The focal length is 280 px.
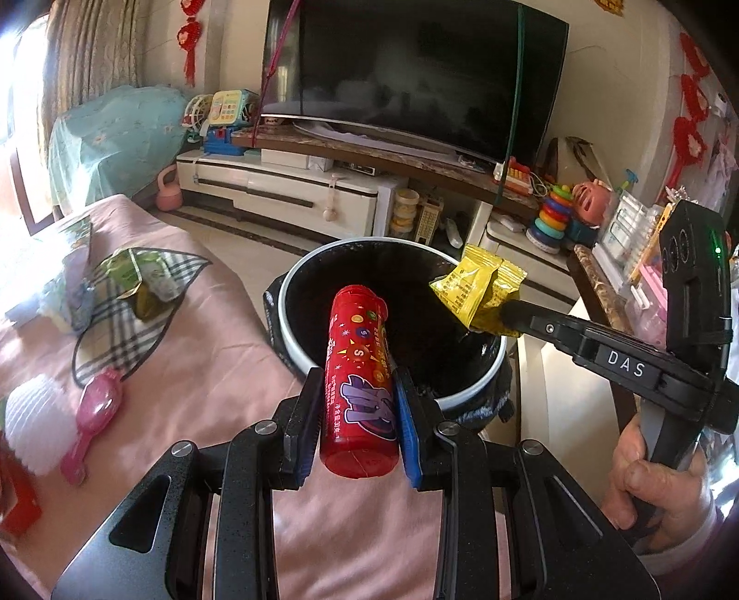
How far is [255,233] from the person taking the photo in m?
1.24

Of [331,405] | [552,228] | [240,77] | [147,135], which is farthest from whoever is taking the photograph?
[240,77]

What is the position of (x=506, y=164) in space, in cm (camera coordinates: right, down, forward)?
(49.1, -45.3, 75.4)

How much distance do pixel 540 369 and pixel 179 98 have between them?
212.7 cm

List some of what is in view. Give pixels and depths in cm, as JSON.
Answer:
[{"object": "red candy tube", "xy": [360, 379], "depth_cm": 10.0}]

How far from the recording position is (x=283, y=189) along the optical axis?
3.557 feet

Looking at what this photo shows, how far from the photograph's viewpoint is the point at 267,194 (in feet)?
3.69

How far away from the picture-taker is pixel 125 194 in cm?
103.4

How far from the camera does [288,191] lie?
108.0 cm

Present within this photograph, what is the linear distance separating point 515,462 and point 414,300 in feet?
0.92

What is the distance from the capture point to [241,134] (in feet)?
3.35

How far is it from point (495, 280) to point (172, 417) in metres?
0.23

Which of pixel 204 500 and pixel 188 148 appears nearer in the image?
pixel 204 500

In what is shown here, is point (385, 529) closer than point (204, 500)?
No

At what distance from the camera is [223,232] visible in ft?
4.02

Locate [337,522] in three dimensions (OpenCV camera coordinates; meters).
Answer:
(-0.010, 0.127, 0.130)

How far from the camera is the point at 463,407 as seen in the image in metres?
0.18

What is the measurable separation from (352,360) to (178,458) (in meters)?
0.07
